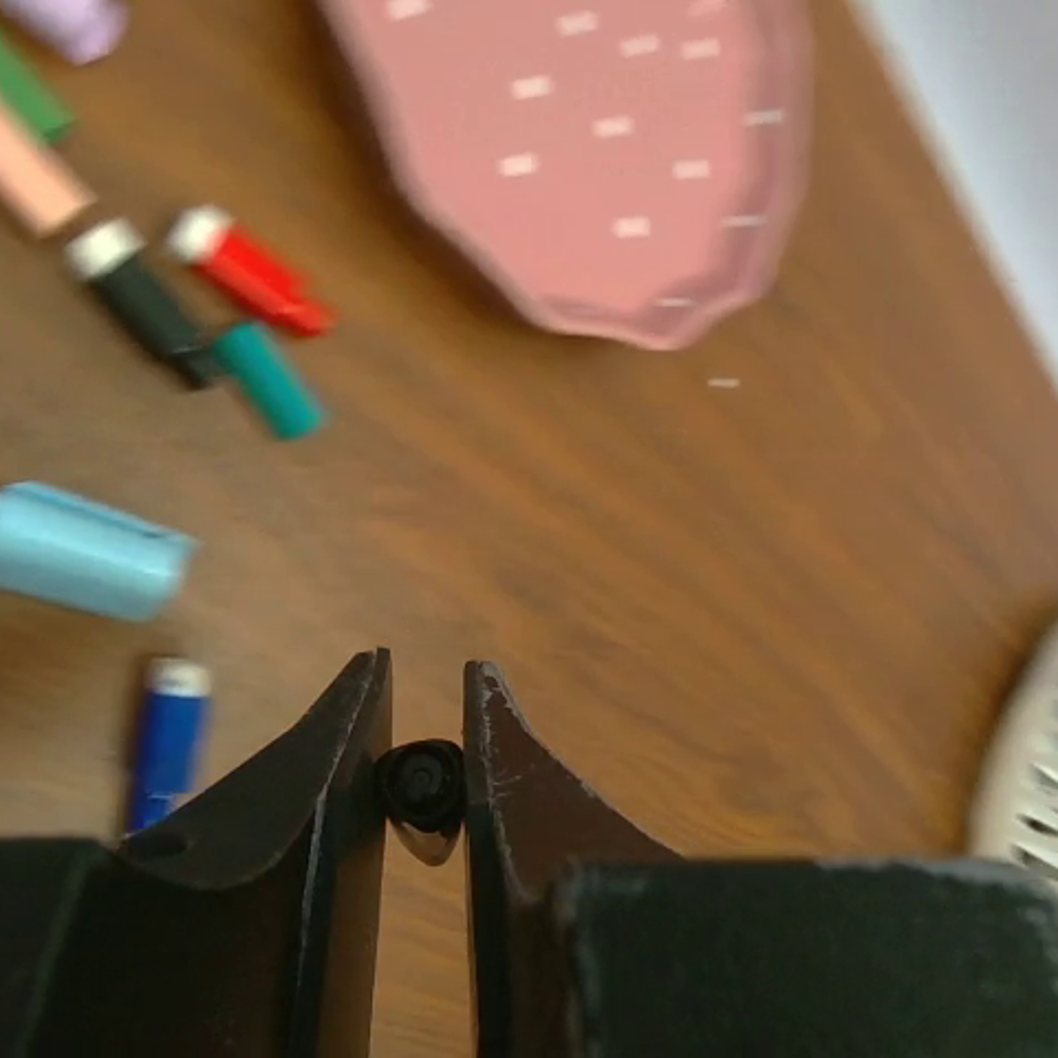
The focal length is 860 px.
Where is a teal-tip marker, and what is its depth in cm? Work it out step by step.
Pixel: (243, 351)
Opposite edges: (229, 328), (305, 434)
Size in pixels = √((305 - 229)² + (434 - 328)²) = 130 px
Actual size ≈ 3.1 cm
Distance = focal length × actual size / size in pixels = 860 × 3.1 / 130 = 20.5 cm
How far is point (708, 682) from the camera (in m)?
0.33
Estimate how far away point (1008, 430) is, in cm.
49.2
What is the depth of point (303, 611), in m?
0.23
